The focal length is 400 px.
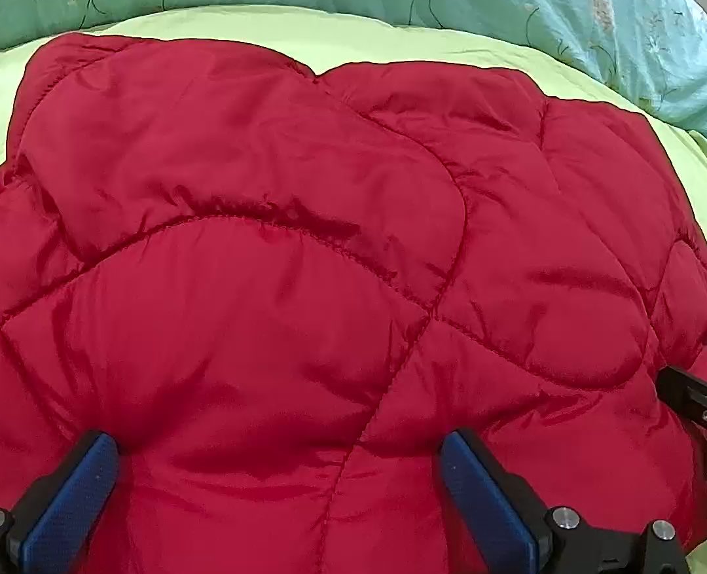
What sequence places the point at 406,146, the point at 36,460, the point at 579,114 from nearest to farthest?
the point at 36,460 → the point at 406,146 → the point at 579,114

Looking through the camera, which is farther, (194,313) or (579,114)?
(579,114)

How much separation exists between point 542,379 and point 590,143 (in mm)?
163

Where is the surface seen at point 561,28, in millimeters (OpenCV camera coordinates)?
(338, -393, 466)

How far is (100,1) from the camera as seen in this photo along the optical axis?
0.32m

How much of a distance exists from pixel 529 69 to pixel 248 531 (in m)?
0.58

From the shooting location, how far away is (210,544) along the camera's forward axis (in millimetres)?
86

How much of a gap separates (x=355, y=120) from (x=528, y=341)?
0.368ft

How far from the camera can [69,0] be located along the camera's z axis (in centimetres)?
29.9

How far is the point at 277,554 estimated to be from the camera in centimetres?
8.7

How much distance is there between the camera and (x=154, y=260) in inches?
4.10

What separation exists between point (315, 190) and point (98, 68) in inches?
4.68

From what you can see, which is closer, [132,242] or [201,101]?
[132,242]

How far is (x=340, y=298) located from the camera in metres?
0.11

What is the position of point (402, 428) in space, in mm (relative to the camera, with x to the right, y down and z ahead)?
(15, 39, 108)

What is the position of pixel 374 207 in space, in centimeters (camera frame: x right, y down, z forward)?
(0.7, -2.5, 12.5)

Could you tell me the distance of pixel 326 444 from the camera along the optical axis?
10.3 centimetres

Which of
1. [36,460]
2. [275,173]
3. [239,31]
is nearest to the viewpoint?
[36,460]

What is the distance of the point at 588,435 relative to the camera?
110 millimetres

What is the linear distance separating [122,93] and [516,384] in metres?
0.18

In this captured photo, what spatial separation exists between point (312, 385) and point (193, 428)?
0.112ft

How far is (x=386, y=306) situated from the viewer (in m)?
0.11
